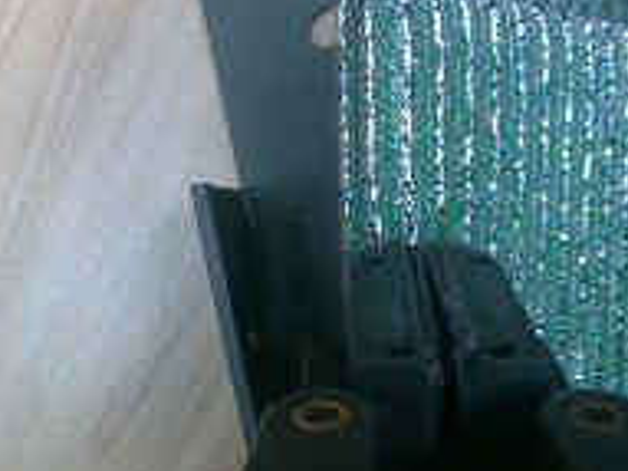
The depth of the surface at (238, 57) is 16.9 centimeters.
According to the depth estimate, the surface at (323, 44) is 16.6 centimeters from the camera.
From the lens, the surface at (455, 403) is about 8.0 centimeters away.
